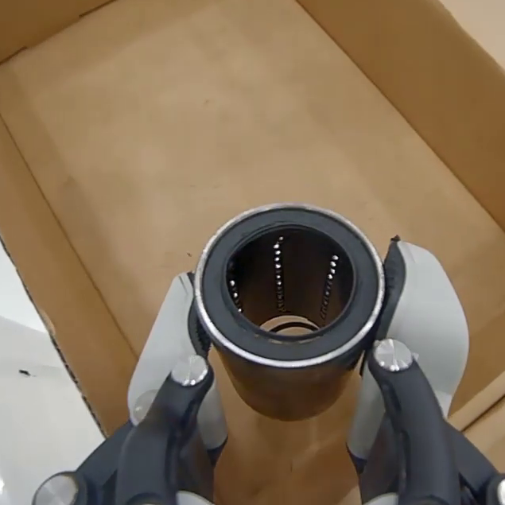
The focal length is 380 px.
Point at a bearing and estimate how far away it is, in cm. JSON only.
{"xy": [289, 356], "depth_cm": 9.6}
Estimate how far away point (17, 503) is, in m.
0.093
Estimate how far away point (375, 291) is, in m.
0.105
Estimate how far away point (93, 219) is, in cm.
20.6
